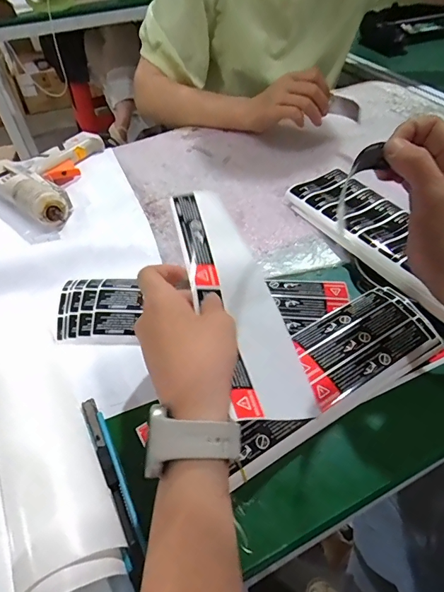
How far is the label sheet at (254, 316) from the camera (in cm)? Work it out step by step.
Edge pixels: (199, 192), (279, 421)
Physical span ≈ 21.3 cm
Apparent span = sqrt((279 - 199)^2 + (421 - 192)^2) = 243 px
Focal length ≈ 400 px
Distance = focal length * physical span / apparent span = 400 * 21.3 / 243 = 35.1 cm
